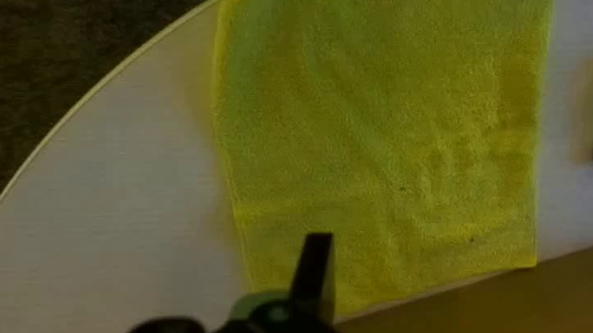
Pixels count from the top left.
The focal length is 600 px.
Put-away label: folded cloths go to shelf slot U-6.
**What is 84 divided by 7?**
12

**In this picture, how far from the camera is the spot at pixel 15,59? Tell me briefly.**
128.5 centimeters.

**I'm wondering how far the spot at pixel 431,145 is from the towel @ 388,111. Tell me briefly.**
Roughly 5.8 centimeters.

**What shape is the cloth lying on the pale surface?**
It is roughly rectangular.

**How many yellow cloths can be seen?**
Just one

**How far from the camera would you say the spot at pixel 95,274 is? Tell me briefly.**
Approximately 60.8 centimeters.

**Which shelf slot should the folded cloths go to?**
The folded cloths should go to shelf slot U-6.

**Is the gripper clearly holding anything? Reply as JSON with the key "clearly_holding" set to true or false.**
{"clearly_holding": false}

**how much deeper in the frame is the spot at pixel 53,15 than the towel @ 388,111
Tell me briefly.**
71.0 centimeters.

